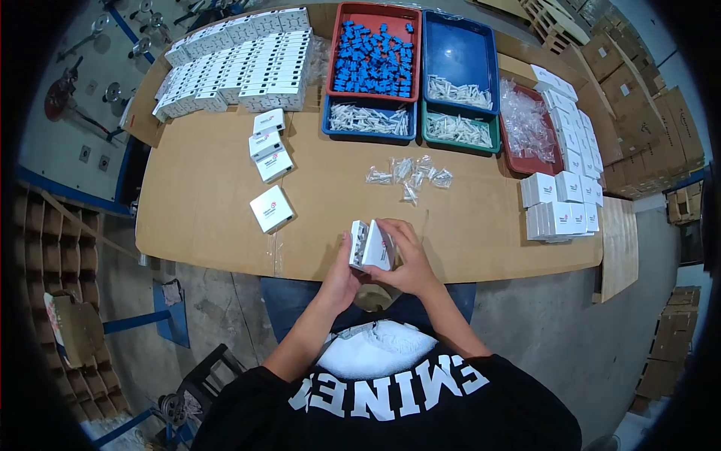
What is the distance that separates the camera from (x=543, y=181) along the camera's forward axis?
0.490 m

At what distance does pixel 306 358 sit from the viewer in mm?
351

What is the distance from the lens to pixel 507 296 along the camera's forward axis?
1.201m

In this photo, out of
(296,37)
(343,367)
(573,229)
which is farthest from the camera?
(296,37)

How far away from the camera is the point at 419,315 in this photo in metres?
0.506

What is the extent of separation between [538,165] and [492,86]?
288 millimetres

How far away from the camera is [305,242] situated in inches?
20.85

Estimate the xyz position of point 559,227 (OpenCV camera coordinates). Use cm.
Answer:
(48.5, 2.2, 42.8)

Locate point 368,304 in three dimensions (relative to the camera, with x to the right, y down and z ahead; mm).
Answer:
(8, 352, 899)

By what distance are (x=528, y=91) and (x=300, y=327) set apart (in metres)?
0.990

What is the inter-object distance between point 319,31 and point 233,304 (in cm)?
142.9

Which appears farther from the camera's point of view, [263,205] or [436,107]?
[436,107]

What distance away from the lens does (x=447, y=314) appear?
38.0 centimetres

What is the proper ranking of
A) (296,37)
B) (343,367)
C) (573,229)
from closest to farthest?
(343,367), (573,229), (296,37)

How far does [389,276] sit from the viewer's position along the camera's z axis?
0.389 meters

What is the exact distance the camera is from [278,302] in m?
0.484

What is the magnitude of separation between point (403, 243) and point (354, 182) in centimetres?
21.9

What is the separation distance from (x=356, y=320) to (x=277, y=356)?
0.221 metres

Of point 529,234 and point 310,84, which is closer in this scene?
point 529,234

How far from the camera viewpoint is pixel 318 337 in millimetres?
373

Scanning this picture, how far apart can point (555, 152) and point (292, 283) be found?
92.0cm

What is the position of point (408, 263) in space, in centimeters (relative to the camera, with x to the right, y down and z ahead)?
(7.4, 7.8, 39.1)

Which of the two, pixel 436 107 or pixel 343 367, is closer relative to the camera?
pixel 343 367
